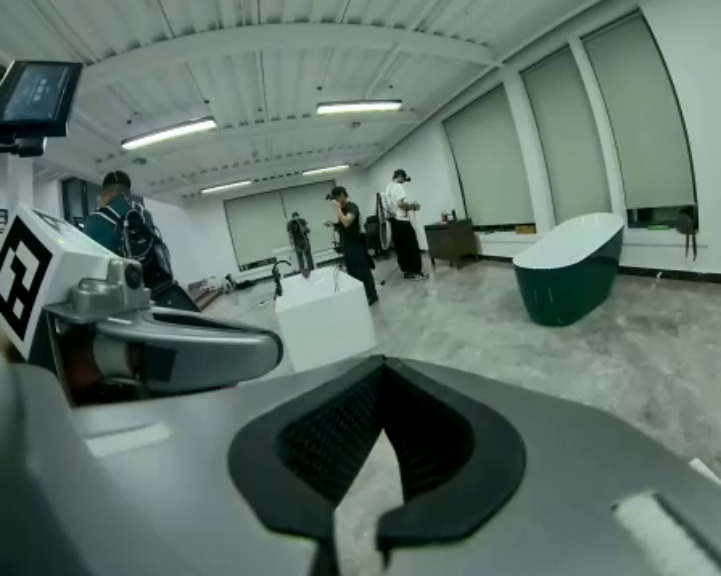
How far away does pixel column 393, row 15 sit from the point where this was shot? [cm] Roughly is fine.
130 centimeters
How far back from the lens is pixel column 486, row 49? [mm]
1752 millimeters
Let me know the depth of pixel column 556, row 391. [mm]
1048 millimeters
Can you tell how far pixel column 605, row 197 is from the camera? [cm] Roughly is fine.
169 centimeters
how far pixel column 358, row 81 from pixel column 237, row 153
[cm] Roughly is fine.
281 centimeters
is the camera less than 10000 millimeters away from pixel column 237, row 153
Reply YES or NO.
YES
